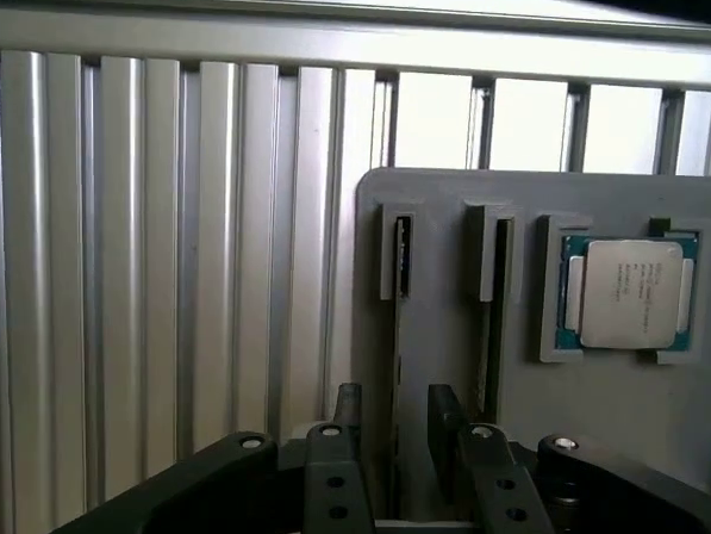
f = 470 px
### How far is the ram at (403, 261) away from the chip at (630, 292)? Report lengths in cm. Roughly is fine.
Roughly 9 centimeters.

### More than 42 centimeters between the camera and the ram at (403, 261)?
No.

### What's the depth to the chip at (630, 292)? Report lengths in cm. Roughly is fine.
Roughly 18 centimeters.

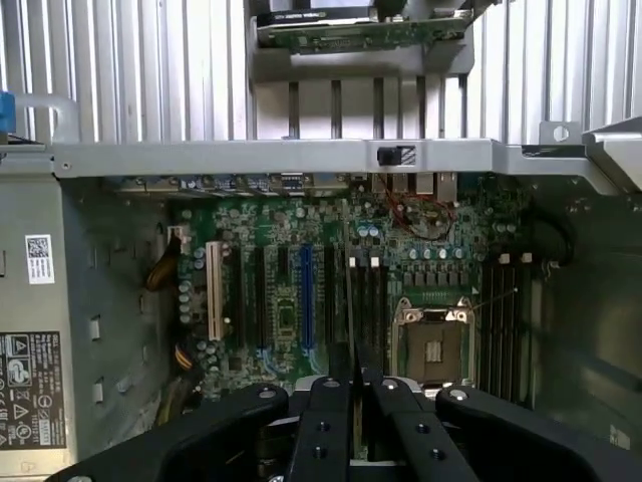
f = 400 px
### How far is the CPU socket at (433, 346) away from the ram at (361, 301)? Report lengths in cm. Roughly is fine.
Roughly 8 centimeters.

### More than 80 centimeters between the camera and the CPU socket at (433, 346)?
No.

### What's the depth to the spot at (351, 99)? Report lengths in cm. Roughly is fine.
Roughly 37 centimeters.

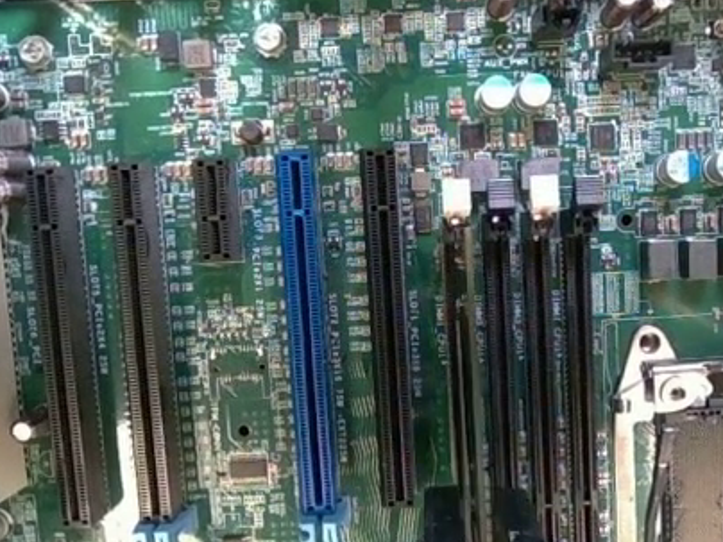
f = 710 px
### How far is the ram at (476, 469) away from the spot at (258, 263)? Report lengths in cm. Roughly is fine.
Roughly 8 centimeters.

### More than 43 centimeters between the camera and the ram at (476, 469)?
No.

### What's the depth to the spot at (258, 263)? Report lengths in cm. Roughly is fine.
Roughly 19 centimeters.

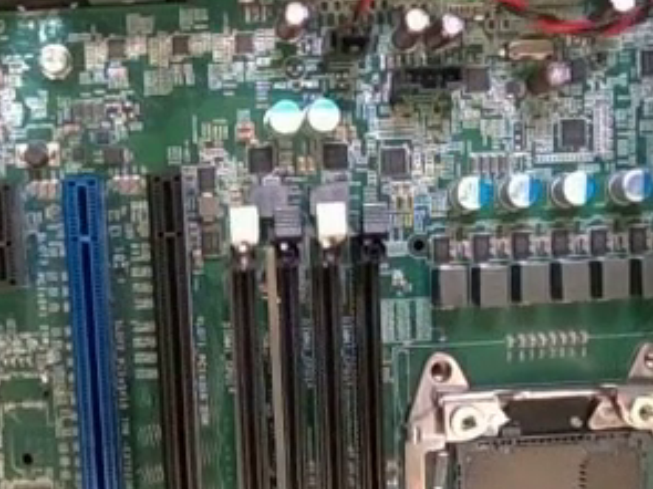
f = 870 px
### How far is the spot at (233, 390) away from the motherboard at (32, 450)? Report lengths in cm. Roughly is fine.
Roughly 5 centimeters.

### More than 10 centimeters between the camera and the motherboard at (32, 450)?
Yes.

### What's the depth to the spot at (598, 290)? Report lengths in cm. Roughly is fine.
Roughly 23 centimeters.

